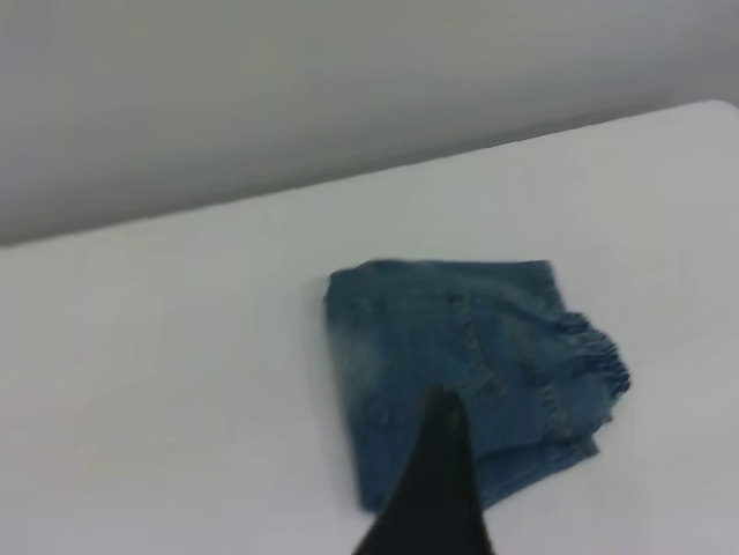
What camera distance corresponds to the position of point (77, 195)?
0.829 m

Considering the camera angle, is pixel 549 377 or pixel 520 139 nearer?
pixel 549 377

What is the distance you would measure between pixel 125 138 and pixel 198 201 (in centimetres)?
13.2

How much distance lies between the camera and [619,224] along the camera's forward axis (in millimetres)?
857

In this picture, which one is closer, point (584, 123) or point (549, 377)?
point (549, 377)

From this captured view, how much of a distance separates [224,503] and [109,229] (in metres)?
0.353

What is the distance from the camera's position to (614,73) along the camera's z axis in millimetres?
989

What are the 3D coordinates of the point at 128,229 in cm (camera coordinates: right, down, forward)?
(-27.8, -6.3, 79.5)

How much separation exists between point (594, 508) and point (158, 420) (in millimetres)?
402

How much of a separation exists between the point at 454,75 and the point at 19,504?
26.14 inches

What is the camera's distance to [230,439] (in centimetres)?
64.5

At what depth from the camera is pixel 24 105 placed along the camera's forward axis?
71.3 cm

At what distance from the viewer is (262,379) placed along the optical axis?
2.253ft

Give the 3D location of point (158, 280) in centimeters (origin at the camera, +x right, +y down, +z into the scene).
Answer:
(-23.2, -0.6, 75.4)

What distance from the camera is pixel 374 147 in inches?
36.79

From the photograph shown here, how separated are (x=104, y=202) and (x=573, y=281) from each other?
554mm

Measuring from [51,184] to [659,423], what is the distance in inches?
27.49

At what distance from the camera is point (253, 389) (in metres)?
0.679

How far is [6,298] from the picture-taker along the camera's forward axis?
722 mm

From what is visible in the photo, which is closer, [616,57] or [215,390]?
[215,390]

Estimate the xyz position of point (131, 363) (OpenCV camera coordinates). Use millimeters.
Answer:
(-238, 75, 689)
